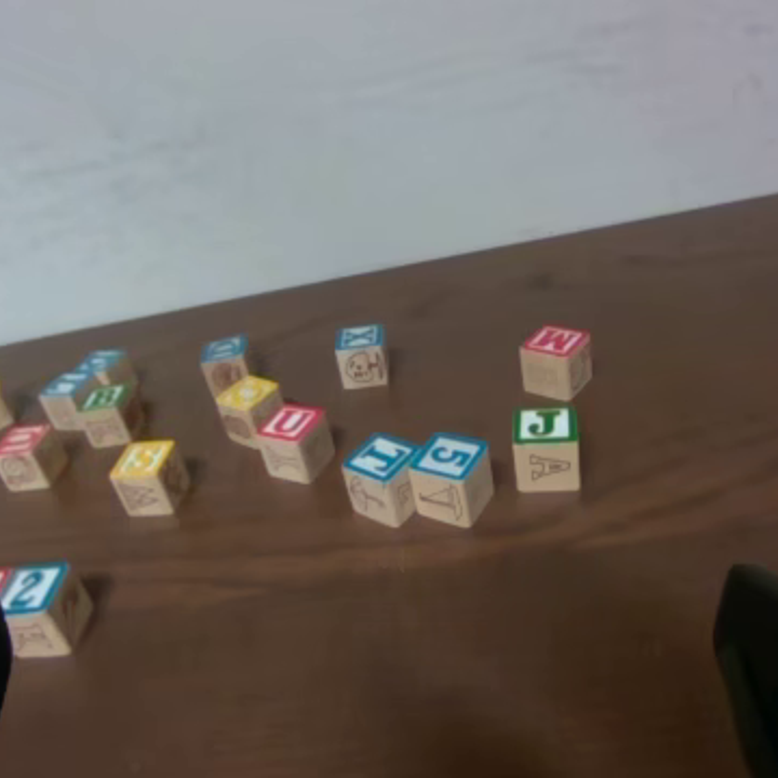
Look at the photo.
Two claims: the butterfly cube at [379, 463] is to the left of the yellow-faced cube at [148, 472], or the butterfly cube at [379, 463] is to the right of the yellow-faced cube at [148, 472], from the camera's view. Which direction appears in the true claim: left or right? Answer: Right
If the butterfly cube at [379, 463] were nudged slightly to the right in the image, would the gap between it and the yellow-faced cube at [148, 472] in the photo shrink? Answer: No
